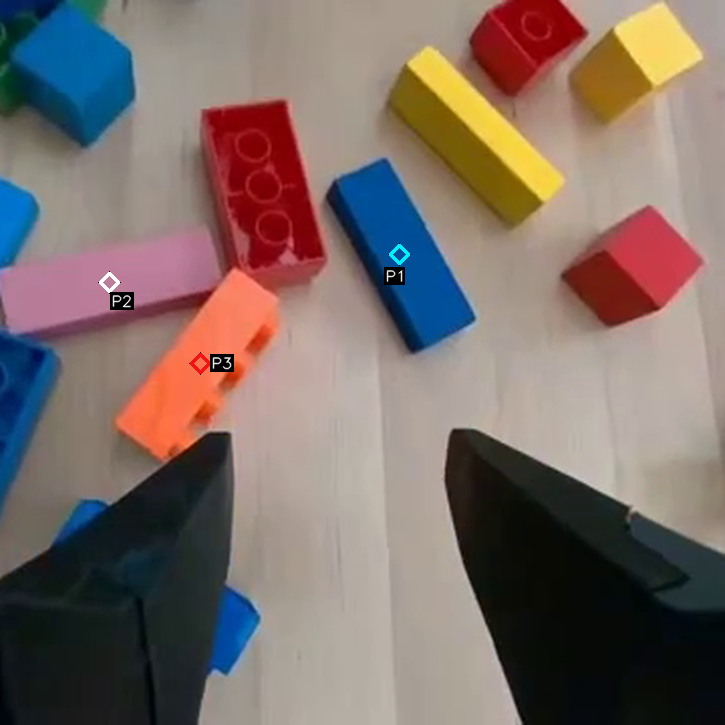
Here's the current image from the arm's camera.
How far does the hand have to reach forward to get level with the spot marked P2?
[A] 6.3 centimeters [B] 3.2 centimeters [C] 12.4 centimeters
C
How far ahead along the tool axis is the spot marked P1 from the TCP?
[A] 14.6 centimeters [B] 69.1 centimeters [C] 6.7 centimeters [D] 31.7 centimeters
A
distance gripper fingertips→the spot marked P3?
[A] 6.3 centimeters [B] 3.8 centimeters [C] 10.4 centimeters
C
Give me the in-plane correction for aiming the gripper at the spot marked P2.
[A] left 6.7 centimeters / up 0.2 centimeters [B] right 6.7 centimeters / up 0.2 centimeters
A
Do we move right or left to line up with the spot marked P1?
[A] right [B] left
A
